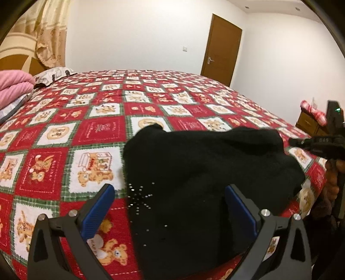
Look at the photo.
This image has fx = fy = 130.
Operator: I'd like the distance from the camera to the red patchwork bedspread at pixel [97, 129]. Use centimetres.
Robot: 22.1 centimetres
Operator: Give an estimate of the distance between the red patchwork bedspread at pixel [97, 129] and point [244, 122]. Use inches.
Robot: 15.5 inches
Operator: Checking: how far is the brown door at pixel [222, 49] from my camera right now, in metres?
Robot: 2.108 metres
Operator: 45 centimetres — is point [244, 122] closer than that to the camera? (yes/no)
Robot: Yes
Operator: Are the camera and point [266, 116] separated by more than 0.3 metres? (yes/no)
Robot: Yes
